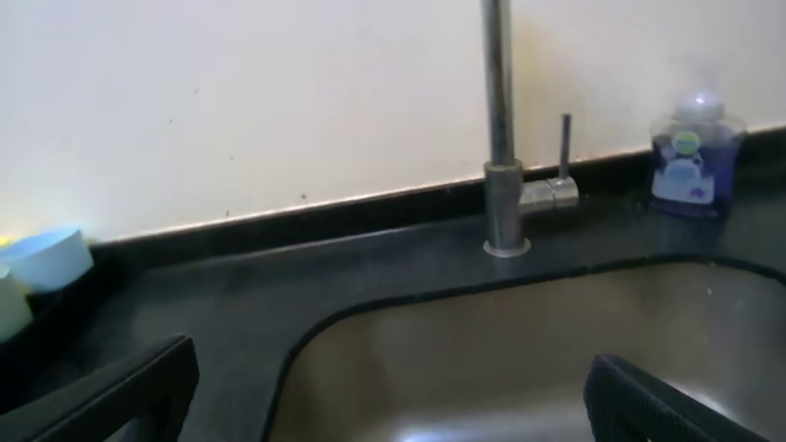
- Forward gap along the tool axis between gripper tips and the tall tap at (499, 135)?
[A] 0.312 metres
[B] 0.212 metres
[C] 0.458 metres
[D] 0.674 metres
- A
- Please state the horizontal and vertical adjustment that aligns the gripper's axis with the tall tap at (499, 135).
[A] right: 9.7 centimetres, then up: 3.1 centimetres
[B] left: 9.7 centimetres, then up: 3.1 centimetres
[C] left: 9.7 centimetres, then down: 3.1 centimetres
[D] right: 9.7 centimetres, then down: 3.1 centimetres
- D
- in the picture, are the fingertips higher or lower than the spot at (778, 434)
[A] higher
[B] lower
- A
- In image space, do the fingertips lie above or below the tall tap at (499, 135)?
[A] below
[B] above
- A
